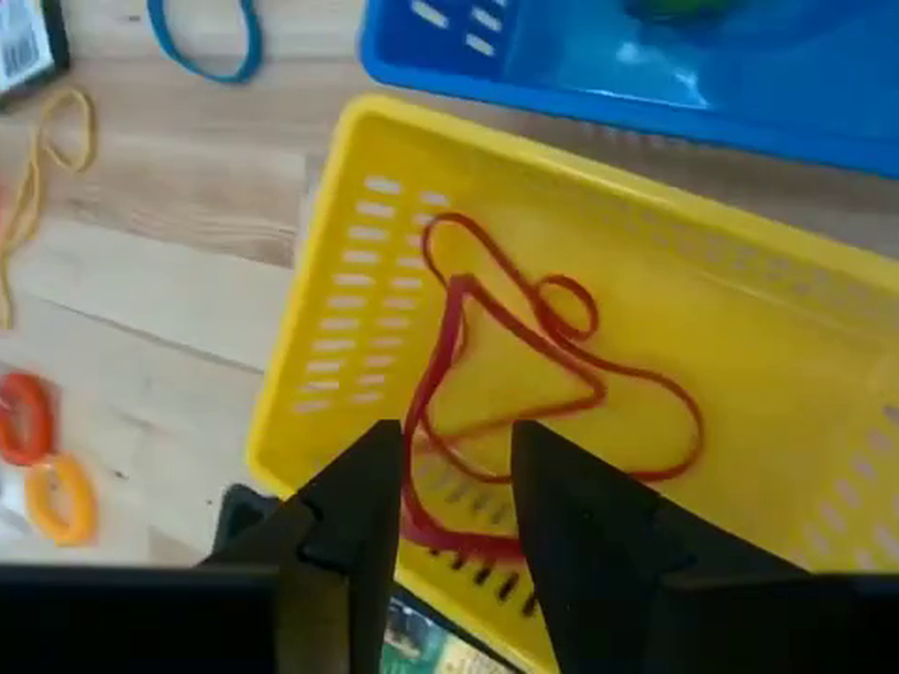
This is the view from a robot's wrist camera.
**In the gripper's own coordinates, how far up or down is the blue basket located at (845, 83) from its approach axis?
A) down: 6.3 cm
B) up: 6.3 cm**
B

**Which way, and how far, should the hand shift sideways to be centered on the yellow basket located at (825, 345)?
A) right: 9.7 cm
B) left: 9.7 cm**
A

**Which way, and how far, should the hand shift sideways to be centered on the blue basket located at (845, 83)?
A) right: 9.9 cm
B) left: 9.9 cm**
A

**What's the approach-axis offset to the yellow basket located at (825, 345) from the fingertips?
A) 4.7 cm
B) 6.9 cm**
A

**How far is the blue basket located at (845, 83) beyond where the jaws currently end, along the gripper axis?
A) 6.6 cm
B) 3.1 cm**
A

